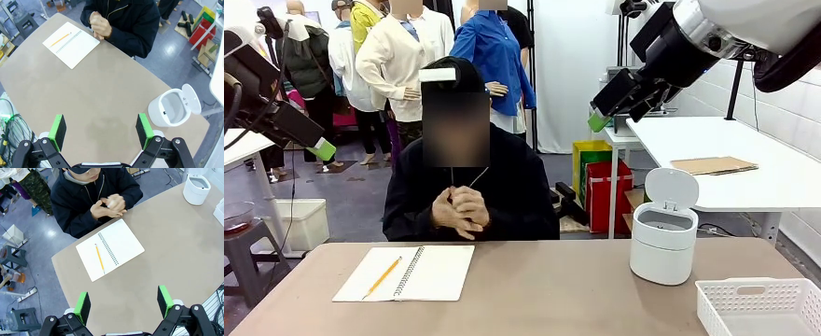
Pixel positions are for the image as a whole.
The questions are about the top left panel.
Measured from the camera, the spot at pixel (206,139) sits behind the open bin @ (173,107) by 782 mm.
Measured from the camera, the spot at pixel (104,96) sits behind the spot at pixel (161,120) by 129 mm.
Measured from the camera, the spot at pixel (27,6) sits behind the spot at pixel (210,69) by 323 mm.
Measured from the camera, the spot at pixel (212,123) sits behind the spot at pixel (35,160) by 1303 mm.
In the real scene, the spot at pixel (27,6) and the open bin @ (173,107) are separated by 3244 mm, point to point.
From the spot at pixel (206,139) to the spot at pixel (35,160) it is 1983 mm.
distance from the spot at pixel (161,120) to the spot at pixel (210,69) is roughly 1964 mm
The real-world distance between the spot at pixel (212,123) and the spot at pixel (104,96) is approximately 1784 mm.
